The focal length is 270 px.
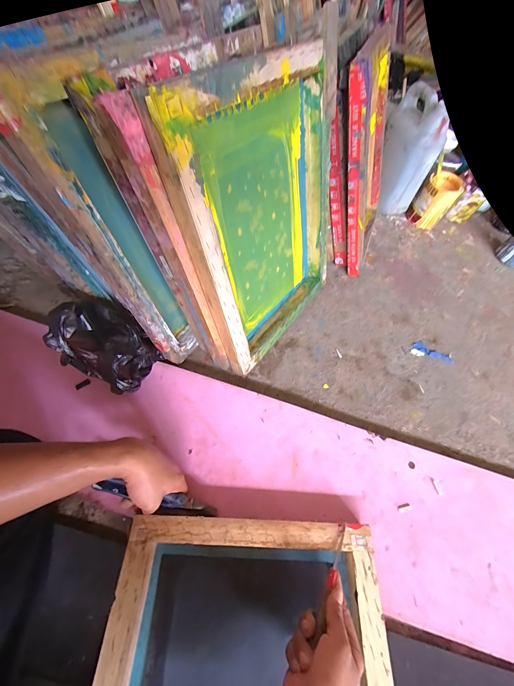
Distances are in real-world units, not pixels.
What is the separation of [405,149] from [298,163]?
48.7cm

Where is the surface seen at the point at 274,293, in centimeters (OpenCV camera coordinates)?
(3.9, -11.2, 62.2)

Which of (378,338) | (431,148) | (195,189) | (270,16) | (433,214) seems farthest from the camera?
(433,214)

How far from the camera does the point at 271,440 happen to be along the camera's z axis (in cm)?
52.5

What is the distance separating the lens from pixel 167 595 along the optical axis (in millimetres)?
405

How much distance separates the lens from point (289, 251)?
23.88 inches

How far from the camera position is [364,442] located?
1.759 ft

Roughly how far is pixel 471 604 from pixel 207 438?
1.622 feet

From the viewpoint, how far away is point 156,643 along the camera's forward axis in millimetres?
378

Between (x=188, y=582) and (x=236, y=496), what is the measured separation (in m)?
0.13

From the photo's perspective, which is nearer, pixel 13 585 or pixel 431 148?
pixel 13 585

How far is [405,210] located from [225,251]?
78.0 centimetres

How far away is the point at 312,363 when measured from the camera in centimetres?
63.6

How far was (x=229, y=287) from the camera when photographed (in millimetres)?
443

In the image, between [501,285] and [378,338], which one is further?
[501,285]

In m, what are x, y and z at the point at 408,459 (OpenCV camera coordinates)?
(0.293, 0.227, 0.529)

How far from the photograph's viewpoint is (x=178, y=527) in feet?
1.36

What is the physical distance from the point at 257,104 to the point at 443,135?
2.095ft

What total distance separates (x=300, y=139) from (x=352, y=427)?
0.56 metres

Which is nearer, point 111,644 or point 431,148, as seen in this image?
point 111,644

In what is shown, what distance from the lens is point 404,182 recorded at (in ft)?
2.70

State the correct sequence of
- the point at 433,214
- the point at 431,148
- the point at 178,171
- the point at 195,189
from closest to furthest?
1. the point at 178,171
2. the point at 195,189
3. the point at 431,148
4. the point at 433,214

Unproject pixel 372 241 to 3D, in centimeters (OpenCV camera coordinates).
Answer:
(36.3, -31.8, 85.6)
